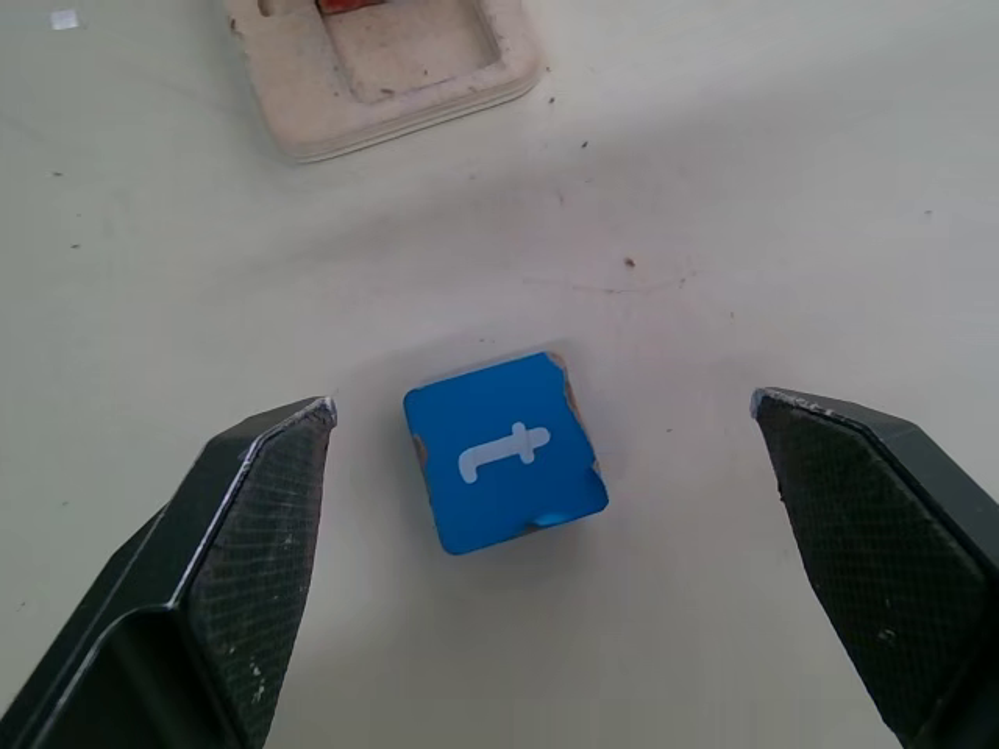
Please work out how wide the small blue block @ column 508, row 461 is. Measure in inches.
1.1

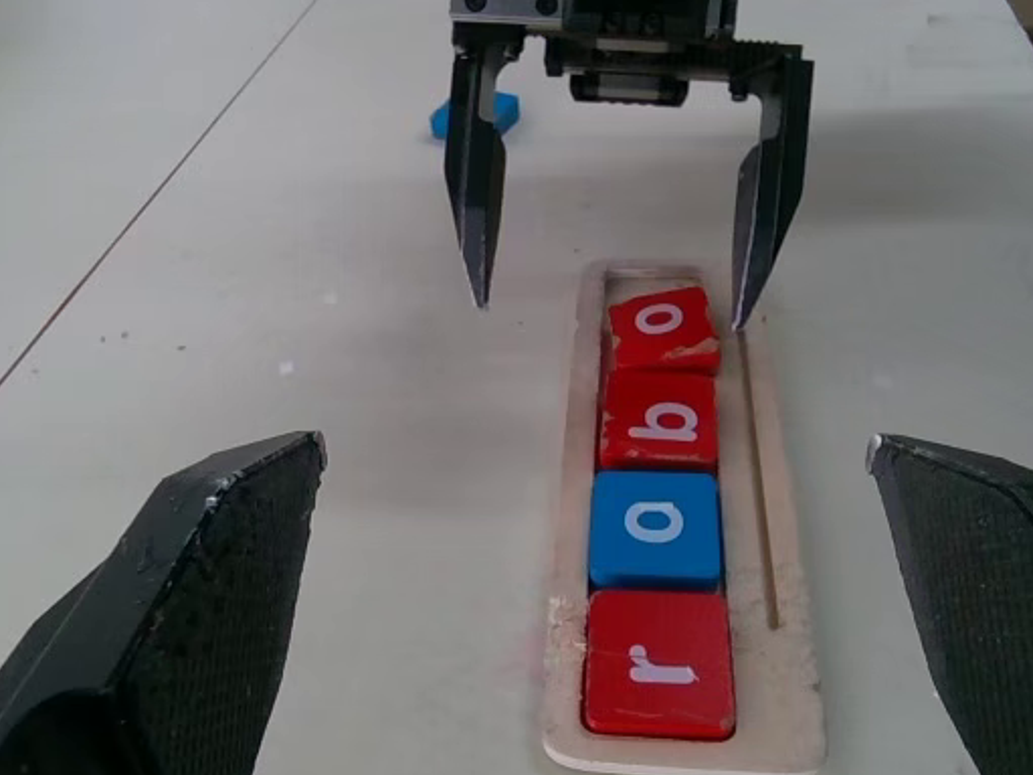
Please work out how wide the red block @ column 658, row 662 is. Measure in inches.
1.2

